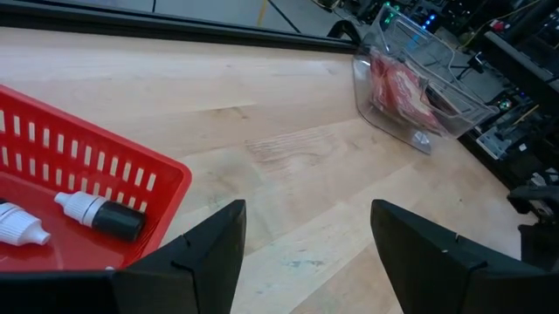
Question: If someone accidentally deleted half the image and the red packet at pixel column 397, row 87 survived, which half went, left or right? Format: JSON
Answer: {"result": "left"}

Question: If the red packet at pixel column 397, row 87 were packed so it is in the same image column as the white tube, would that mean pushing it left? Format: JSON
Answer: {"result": "yes"}

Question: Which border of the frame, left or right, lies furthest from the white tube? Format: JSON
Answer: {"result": "right"}

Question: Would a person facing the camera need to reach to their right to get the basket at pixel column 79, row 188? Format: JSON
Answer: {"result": "yes"}

